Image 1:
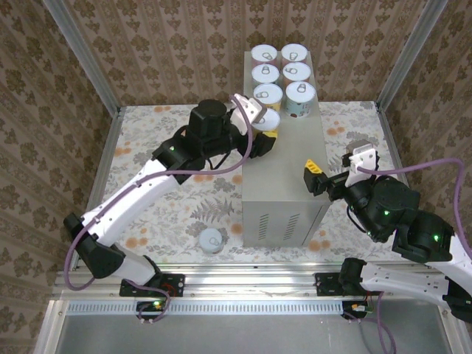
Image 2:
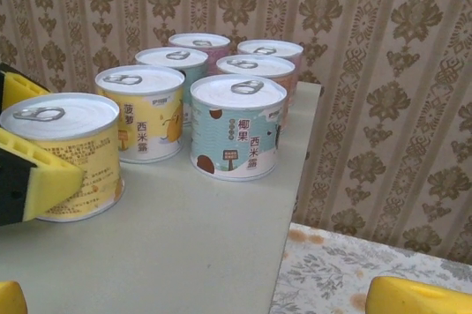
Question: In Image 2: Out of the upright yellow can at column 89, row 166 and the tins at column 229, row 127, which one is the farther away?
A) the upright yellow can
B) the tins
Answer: B

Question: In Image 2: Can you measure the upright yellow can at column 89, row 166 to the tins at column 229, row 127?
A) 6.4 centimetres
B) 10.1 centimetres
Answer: B

